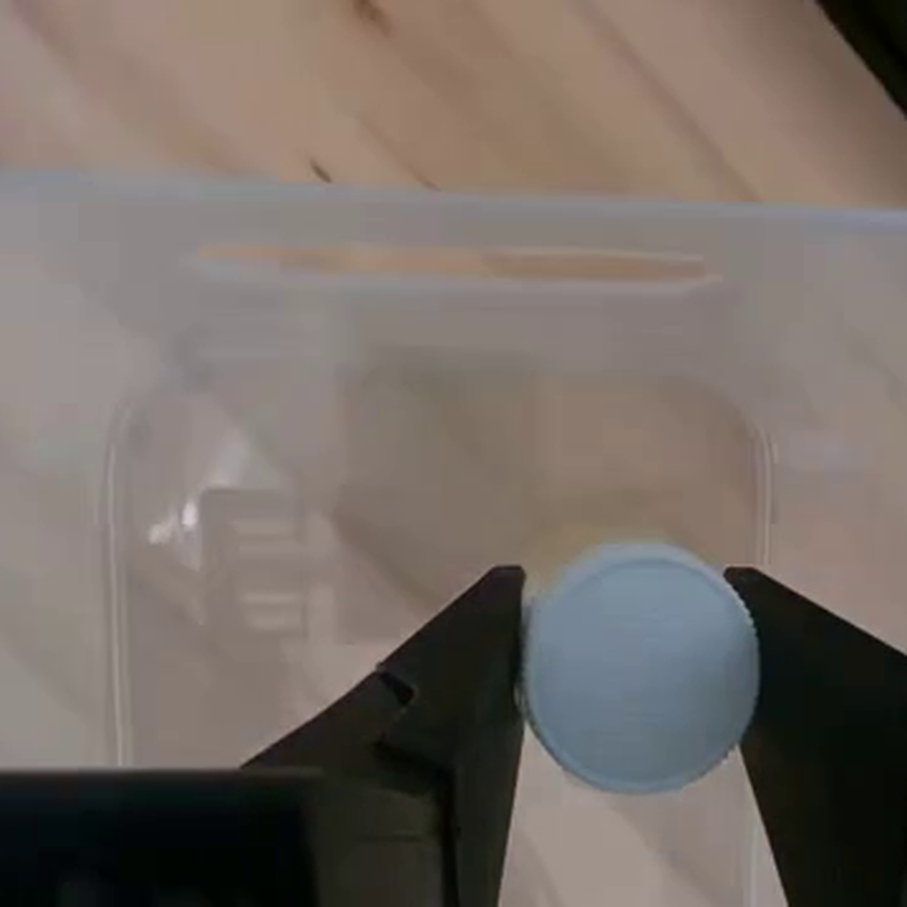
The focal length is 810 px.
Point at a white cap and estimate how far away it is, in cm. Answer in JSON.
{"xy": [638, 633], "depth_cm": 8.4}
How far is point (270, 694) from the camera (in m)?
0.147
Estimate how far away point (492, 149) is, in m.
0.147
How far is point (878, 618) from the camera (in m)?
0.160
